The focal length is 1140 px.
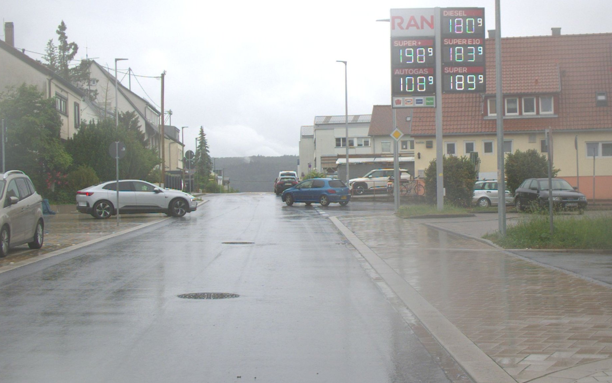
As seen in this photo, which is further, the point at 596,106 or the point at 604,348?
the point at 596,106

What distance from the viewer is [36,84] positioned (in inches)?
2160

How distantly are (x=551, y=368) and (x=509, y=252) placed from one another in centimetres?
1270

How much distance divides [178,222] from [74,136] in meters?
22.3

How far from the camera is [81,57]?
75818mm

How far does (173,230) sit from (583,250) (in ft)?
83.7

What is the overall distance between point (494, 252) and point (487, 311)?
29.8 ft

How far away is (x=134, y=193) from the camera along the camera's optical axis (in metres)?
45.1

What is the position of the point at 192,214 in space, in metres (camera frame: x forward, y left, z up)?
(45.79, 4.57, -0.93)

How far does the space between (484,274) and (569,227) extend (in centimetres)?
635

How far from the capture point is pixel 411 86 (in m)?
41.1

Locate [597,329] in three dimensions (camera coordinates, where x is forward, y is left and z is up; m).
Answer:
(11.13, -2.85, -1.34)

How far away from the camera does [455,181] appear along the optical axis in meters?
46.8

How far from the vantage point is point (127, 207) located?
37058 millimetres

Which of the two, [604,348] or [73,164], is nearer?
[604,348]

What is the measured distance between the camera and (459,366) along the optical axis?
372 inches

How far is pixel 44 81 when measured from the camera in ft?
193

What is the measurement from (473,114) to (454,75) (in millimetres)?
24849

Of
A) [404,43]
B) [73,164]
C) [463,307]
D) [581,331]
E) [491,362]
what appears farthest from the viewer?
[73,164]

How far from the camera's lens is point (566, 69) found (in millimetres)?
65948

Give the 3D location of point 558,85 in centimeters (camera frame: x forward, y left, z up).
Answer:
(6472, -1441, 601)

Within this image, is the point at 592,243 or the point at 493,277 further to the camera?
the point at 592,243

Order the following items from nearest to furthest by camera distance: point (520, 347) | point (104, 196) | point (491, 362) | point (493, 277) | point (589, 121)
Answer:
point (491, 362)
point (520, 347)
point (493, 277)
point (104, 196)
point (589, 121)
